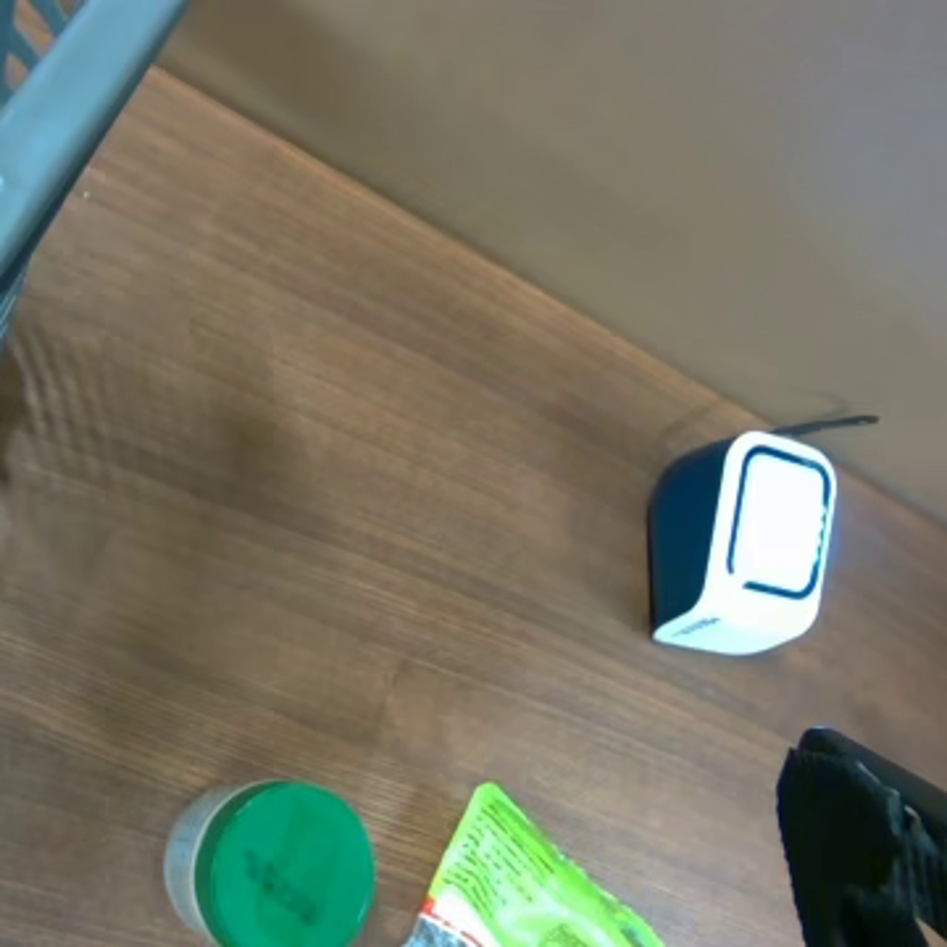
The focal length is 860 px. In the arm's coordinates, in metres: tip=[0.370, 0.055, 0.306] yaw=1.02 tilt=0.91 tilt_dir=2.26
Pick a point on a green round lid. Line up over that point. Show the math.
Green round lid: pixel (285, 866)
Where the gripper would land: (67, 805)
Gap right in the picture ≈ 0.074 m
Gap up in the picture ≈ -0.021 m
Picture right, in the arm's axes = (cos(yaw), sin(yaw)) = (cos(1.02), sin(1.02)) = (0.523, 0.852)
Picture up, in the arm's axes = (-sin(yaw), cos(yaw)) = (-0.852, 0.523)
Move = gap right × picture right + gap up × picture up = 0.074 × (0.523, 0.852) + (-0.021) × (-0.852, 0.523) = (0.057, 0.052) m
New position = tip + move = (0.370, 0.055) + (0.057, 0.052) = (0.427, 0.107) m
Distance to move = √(0.057² + 0.052²) = 0.077 m
Lined up to begin with (within 0.02 m)? 0.077 ≥ 0.02, so no
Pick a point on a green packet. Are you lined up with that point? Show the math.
Green packet: pixel (511, 895)
Where the gripper would land: (67, 805)
Gap right in the picture ≈ 0.210 m
Gap up in the picture ≈ -0.039 m
Picture right, in the arm's axes = (cos(yaw), sin(yaw)) = (cos(1.02), sin(1.02)) = (0.523, 0.852)
Picture up, in the arm's axes = (-sin(yaw), cos(yaw)) = (-0.852, 0.523)
Move = gap right × picture right + gap up × picture up = 0.210 × (0.523, 0.852) + (-0.039) × (-0.852, 0.523) = (0.143, 0.159) m
New position = tip + move = (0.370, 0.055) + (0.143, 0.159) = (0.513, 0.214) m
Distance to move = √(0.143² + 0.159²) = 0.214 m
Lined up (within 0.02 m)? 0.214 ≥ 0.02, so no
